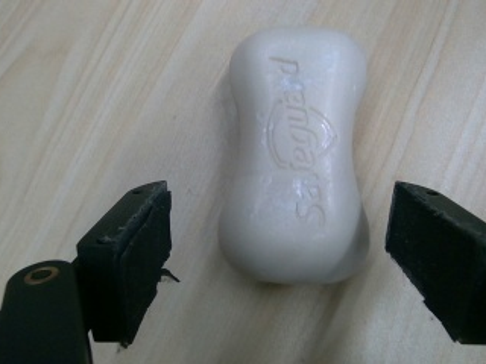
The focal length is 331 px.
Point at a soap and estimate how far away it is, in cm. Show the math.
Location: (295, 147)
Endpoints: (293, 27), (293, 284)
Span in pixels = 284 - 27 = 257 px
Actual span ≈ 8.9 cm
Depth = focal length × actual span / span in pixels = 331 × 8.9 / 257 = 11.5 cm
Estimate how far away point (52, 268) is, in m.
0.067
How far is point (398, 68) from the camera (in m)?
0.141
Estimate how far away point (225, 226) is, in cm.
11.1
